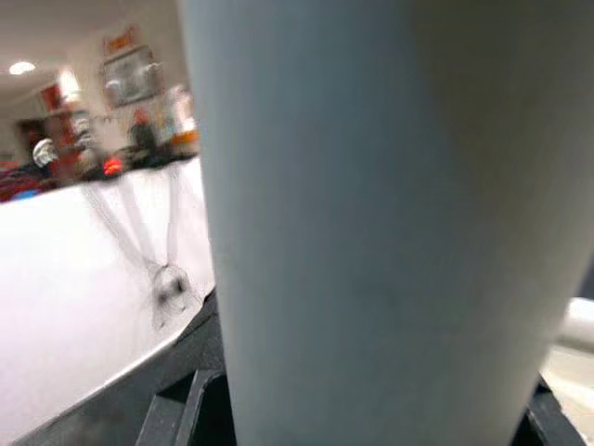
depth at the point at <251, 344> - 56 mm
depth to the point at <421, 84> - 41 mm
sensor-to-point at <355, 431> distance - 57 mm
depth reading for the point at <497, 290> - 46 mm
the point at <365, 111> observed depth - 42 mm
